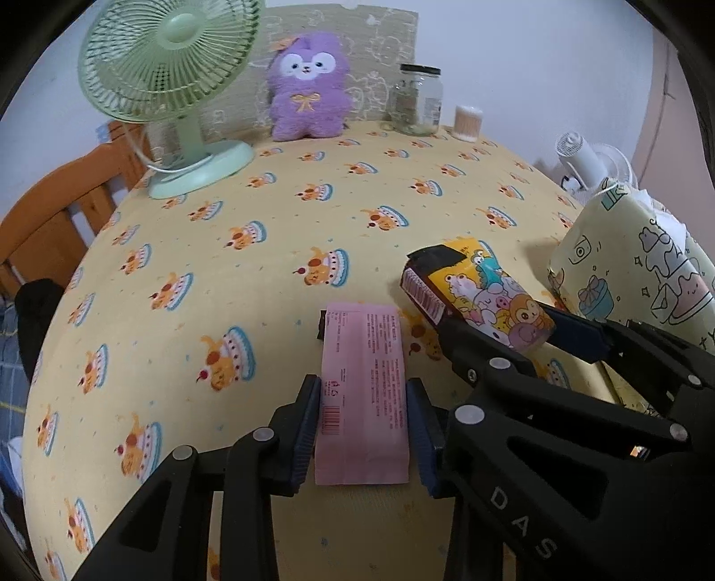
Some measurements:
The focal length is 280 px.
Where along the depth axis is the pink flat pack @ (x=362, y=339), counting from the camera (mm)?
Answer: About 136 millimeters.
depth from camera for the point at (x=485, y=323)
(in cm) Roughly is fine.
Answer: About 11 centimeters.
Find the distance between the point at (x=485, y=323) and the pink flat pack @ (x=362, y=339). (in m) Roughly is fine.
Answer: About 0.06 meters.
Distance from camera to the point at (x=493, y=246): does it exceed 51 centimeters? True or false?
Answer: False.
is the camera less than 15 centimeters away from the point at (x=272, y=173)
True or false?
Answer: False.
